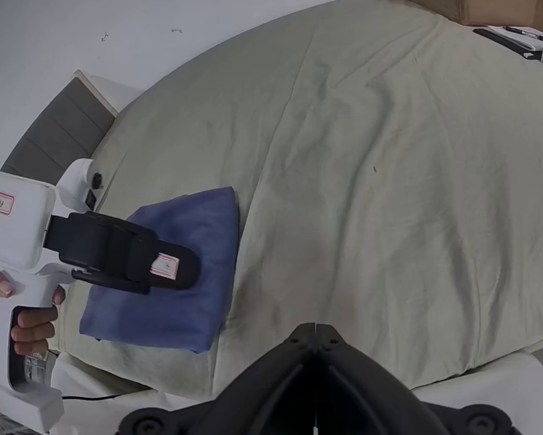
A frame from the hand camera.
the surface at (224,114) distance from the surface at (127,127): 59.7 cm
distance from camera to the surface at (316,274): 20.0 cm
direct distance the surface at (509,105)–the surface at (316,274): 32.5 cm
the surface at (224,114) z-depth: 42.6 cm
